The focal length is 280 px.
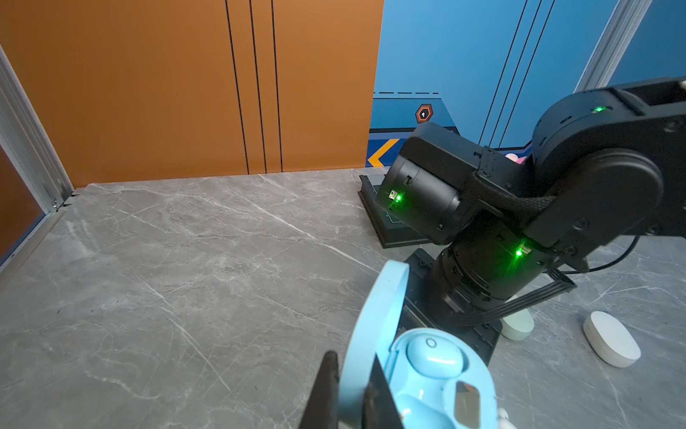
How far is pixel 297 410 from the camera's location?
0.920ft

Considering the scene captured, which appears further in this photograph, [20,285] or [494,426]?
[20,285]

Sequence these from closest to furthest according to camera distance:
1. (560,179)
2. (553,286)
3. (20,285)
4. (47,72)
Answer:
(560,179), (553,286), (20,285), (47,72)

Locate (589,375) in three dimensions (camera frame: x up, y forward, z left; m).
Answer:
(-0.172, 0.323, -0.284)

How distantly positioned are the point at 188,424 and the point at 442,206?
11.39 inches

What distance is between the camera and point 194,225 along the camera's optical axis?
471 millimetres

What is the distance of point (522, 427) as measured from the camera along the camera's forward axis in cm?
28.1

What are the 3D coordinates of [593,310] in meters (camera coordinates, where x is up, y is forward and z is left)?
(-0.126, 0.392, -0.353)

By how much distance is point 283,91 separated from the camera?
0.56 m

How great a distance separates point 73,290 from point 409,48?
662 mm

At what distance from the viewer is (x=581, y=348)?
348 mm

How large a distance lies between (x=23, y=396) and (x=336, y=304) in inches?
12.22

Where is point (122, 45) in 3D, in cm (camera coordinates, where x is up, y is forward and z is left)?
(25.7, 45.9, 35.7)

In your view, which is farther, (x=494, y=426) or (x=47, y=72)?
(x=47, y=72)

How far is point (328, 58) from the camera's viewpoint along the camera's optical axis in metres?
0.54

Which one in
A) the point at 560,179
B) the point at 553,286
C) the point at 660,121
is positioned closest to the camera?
the point at 660,121

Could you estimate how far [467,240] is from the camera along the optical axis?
0.21m

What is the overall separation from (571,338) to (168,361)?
479mm

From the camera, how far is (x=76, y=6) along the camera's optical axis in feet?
1.38

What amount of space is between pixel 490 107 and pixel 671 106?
65.7 centimetres

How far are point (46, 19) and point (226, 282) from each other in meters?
0.46

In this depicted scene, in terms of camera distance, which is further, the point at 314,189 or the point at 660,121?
the point at 314,189

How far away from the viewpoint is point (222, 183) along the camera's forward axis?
1.877 ft
